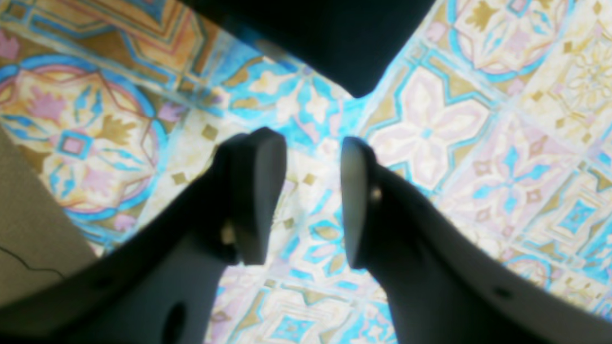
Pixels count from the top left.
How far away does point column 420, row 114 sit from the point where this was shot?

7.8 inches.

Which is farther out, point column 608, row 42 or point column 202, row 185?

Point column 608, row 42.

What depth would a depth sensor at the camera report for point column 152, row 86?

6.1 inches.

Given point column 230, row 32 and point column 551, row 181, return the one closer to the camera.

Point column 230, row 32.

